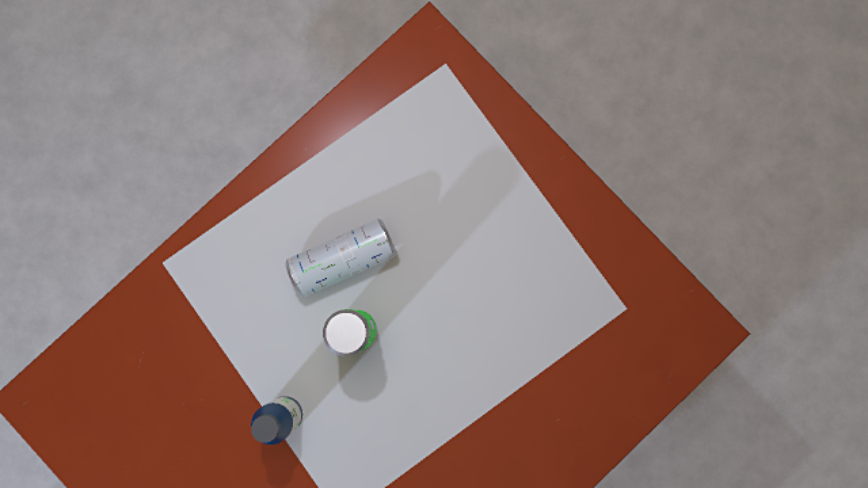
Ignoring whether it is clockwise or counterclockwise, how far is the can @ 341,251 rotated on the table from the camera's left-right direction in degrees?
24
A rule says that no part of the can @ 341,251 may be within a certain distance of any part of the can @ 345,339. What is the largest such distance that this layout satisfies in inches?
1.5
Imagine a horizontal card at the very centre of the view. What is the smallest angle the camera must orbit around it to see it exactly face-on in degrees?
5
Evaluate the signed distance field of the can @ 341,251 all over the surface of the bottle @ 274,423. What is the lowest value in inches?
5.1
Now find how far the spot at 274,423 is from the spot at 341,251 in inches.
8.7
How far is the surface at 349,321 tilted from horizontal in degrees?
1
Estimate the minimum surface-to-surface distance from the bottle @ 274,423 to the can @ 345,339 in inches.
3.6
